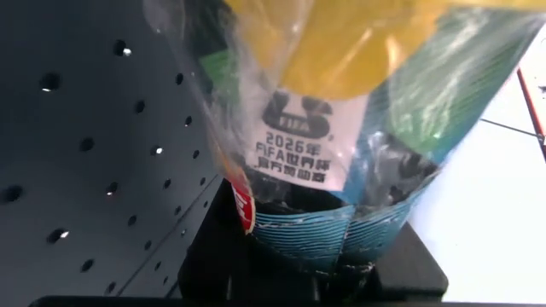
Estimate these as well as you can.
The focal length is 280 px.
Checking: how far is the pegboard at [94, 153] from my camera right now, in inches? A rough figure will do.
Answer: 4 in
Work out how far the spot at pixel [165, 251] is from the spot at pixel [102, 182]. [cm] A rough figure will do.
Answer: 8 cm
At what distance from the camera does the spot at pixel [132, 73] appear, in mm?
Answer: 102 mm
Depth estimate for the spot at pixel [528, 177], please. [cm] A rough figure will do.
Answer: 31 cm
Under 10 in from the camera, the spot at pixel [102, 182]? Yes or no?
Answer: yes
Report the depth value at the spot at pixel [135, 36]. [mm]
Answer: 97 mm
